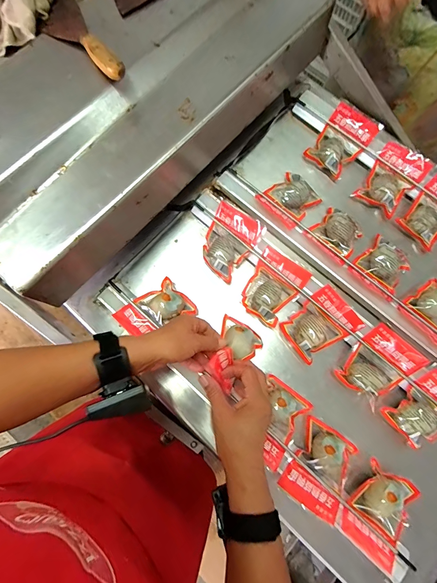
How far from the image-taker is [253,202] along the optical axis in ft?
1.73

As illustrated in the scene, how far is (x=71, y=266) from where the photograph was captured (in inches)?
16.62

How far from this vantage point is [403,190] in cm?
54.0

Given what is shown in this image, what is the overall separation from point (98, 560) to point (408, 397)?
1.509 ft

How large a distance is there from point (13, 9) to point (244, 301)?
0.53m

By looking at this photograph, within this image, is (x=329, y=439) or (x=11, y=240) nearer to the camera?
(x=11, y=240)

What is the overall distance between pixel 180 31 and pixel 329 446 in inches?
25.24

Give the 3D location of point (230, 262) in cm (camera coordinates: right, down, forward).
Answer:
(2.1, -4.9, 51.5)

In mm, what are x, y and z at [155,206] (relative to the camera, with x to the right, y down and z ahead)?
(-100, -133, 475)

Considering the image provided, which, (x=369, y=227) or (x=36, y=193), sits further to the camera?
(x=369, y=227)

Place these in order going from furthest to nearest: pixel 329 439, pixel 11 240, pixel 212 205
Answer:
pixel 212 205 → pixel 329 439 → pixel 11 240

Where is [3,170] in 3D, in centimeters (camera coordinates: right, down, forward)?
(-27.7, -15.6, 38.8)

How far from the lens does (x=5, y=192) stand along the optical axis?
389mm

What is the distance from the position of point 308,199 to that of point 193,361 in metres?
0.35

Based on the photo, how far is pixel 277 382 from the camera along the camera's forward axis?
1.570 ft

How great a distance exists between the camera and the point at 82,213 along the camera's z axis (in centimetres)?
40.3

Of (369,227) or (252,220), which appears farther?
(369,227)

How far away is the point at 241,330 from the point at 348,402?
21.9 centimetres

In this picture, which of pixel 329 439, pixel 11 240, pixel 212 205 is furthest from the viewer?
pixel 212 205

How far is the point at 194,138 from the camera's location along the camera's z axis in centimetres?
43.3

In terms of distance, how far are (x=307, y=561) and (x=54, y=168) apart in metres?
1.26

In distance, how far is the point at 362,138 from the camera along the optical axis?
1.823 feet

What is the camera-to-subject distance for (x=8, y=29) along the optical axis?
1.406ft
